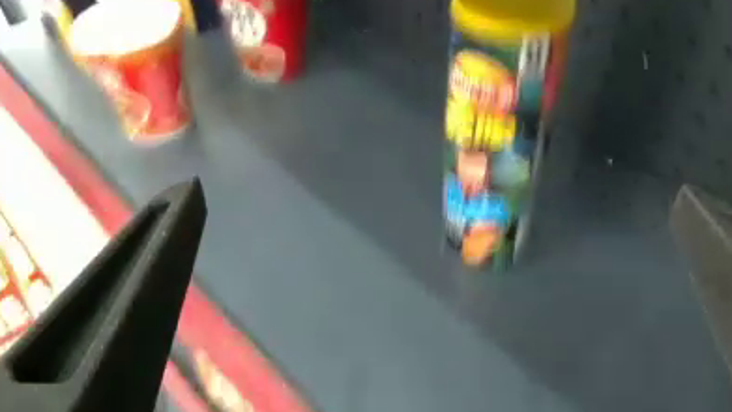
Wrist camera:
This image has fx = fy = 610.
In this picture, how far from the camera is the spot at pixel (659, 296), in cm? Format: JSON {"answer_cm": 41.7}
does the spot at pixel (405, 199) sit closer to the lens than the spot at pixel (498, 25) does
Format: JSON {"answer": false}
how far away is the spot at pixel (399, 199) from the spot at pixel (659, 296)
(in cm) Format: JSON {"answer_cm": 20.8}
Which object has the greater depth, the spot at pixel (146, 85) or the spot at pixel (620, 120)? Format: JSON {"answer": "spot at pixel (146, 85)"}
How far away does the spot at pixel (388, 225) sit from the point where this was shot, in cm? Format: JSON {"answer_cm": 48.2}
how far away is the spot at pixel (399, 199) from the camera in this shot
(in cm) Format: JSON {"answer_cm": 49.8}
